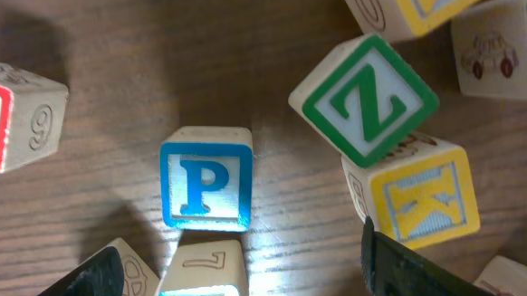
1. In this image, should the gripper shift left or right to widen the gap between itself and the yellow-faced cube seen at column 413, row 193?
left
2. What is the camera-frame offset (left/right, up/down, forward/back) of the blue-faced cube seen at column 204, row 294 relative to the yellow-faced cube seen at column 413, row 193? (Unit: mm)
67 millimeters to the left / 39 millimeters down / 15 millimeters forward
